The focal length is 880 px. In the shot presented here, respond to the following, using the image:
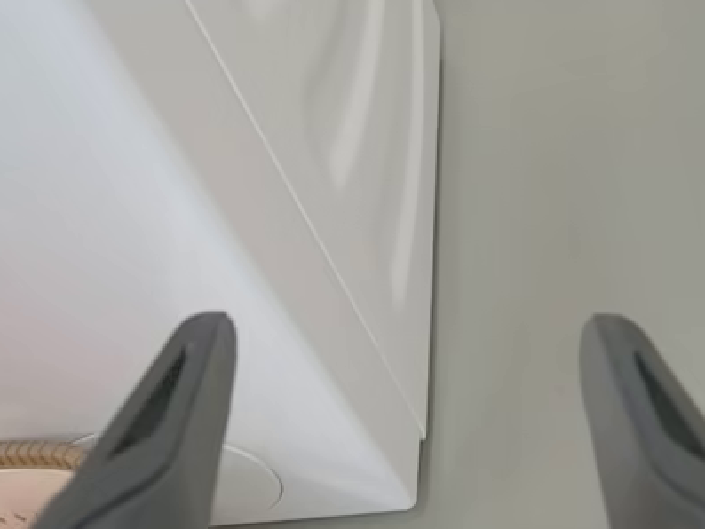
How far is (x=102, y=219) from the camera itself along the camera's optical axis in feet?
0.900

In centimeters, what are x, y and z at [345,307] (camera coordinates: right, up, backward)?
(-0.3, -1.8, -36.2)

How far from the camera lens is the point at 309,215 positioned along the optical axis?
1.091 ft

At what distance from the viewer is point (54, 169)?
0.259 meters

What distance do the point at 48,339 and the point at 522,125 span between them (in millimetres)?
366

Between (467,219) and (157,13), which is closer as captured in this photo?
(157,13)

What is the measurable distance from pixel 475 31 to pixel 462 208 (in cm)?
18.5

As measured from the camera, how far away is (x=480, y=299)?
514 millimetres

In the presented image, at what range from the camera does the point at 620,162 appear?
21.25 inches

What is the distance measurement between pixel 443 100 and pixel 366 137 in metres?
0.229

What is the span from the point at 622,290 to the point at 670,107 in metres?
0.146

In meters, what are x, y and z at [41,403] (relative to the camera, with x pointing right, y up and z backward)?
(-0.131, -0.059, -0.376)

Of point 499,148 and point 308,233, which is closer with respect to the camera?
point 308,233

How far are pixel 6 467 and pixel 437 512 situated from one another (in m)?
0.205

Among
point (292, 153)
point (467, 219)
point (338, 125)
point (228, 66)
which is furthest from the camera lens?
point (467, 219)

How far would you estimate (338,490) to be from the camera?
41.9 centimetres

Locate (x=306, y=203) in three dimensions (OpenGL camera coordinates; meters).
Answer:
(-0.018, 0.023, -0.330)

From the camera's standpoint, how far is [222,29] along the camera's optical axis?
0.911 ft

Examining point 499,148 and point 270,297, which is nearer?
point 270,297

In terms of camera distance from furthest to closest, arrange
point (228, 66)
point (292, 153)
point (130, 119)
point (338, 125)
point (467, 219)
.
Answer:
point (467, 219), point (338, 125), point (292, 153), point (228, 66), point (130, 119)

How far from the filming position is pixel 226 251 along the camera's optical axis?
282 millimetres

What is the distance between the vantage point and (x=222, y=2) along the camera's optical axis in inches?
11.05

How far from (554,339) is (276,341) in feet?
0.701
